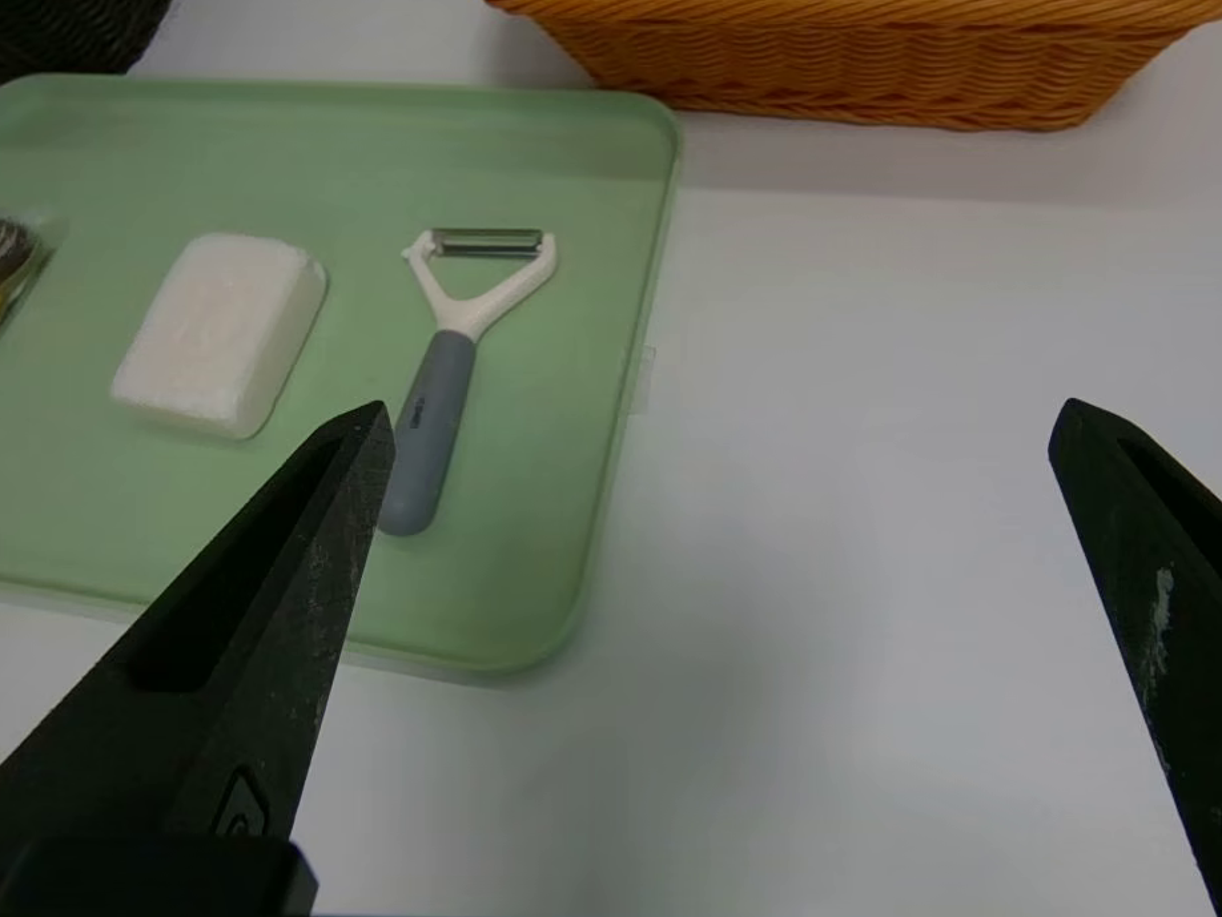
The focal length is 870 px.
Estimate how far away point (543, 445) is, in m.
0.332
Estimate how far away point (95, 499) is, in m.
0.349
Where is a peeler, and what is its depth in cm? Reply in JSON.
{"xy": [427, 418], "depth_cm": 32.1}
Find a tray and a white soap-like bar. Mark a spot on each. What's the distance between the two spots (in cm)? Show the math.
Tray: pixel (60, 495), depth ≈ 35.2 cm
White soap-like bar: pixel (232, 312), depth ≈ 34.5 cm
Offset across the image ≈ 10.5 cm
Depth offset = 35.2 − 34.5 = 0.7 cm
Distance = √(offset across the image² + depth offset²) = √(10.5² + 0.7²) = 10.5 cm
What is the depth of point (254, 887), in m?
0.054
